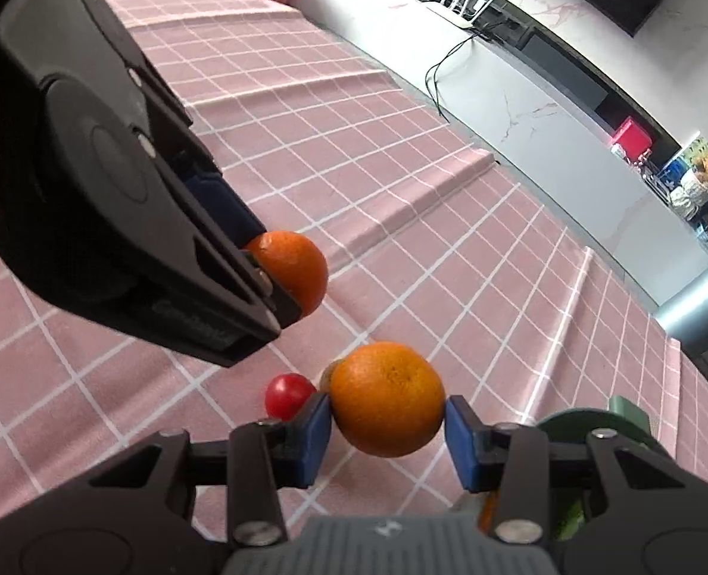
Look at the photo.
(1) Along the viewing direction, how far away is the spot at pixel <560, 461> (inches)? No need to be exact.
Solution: 3
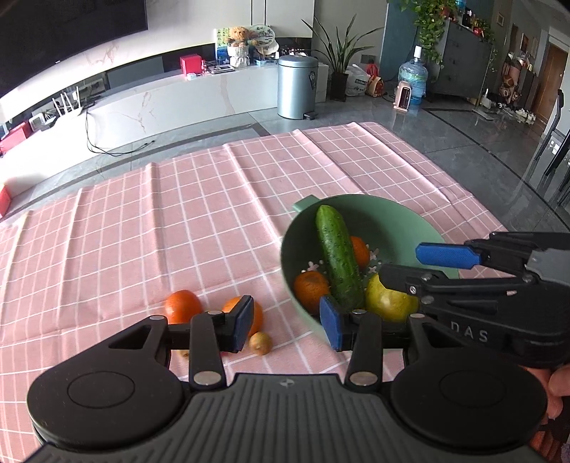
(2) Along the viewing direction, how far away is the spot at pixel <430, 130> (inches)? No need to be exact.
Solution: 66
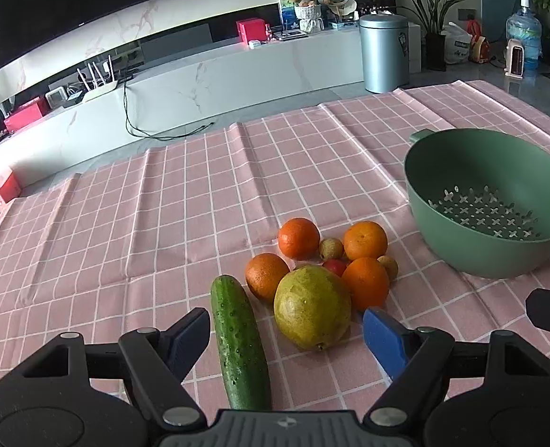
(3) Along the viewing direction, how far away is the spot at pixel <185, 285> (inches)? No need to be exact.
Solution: 14
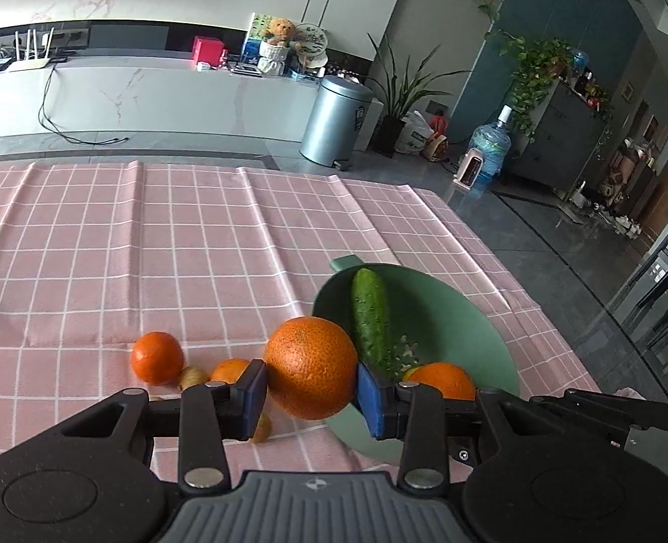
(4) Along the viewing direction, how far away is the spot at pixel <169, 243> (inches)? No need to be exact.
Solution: 16
